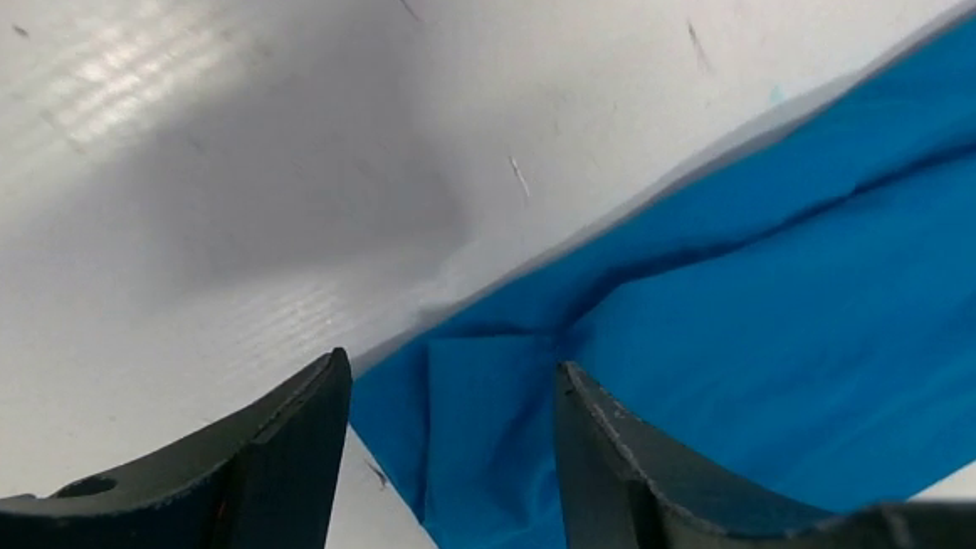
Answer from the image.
Prompt: how far is the blue fabric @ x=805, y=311 off the gripper centerline, left or right?
1. 12 cm to the left 2. 12 cm to the right
Response: 2

Prompt: how far ahead along the gripper direction is the blue fabric
1. 2 cm 2. 6 cm 3. 1 cm 4. 4 cm
Response: 2

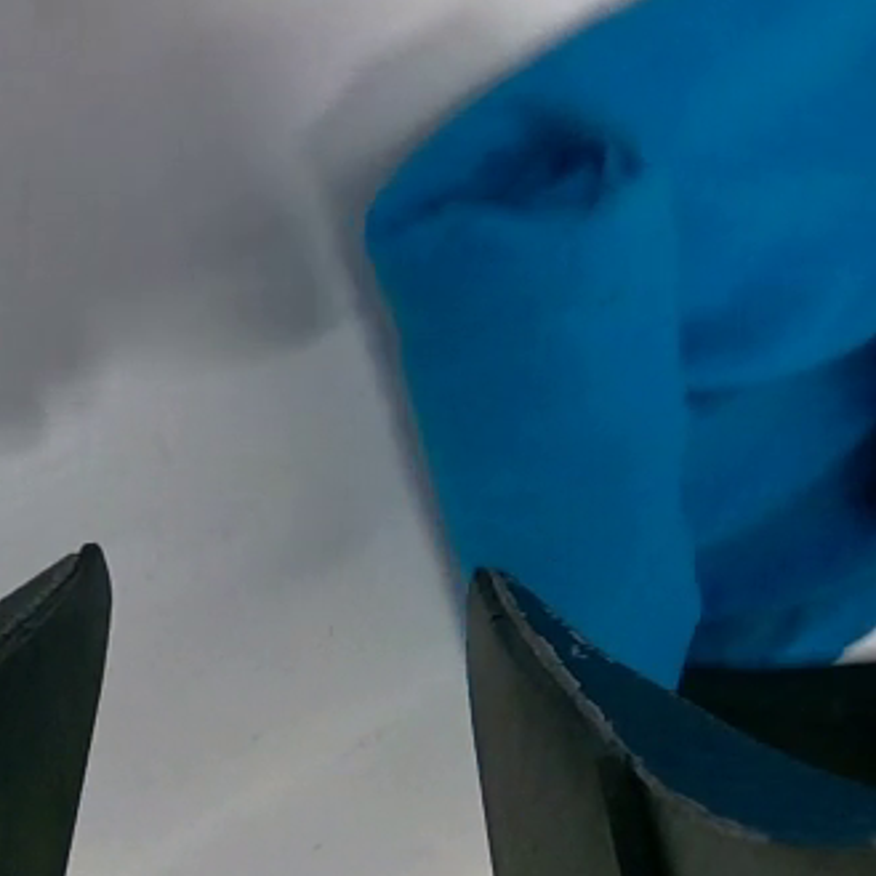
Prompt: how far is the blue cloth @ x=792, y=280 off the gripper centerline, left or right?
1. 10 cm to the right 2. 10 cm to the left
Response: 1

Prompt: how far ahead along the gripper direction is the blue cloth
1. 34 cm 2. 8 cm 3. 70 cm 4. 17 cm
Response: 2

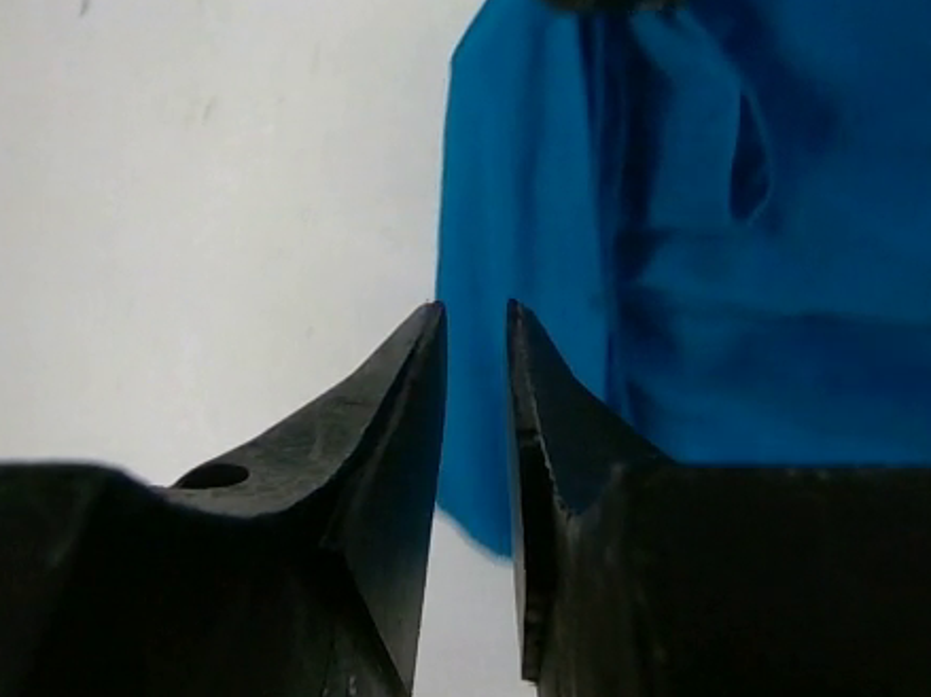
Prompt: how far is the blue cloth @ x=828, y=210 off the gripper centerline, left or right?
1. 8 cm to the left 2. 8 cm to the right
Response: 2

Prompt: how far ahead along the gripper direction is the blue cloth
1. 6 cm 2. 4 cm 3. 9 cm
Response: 2

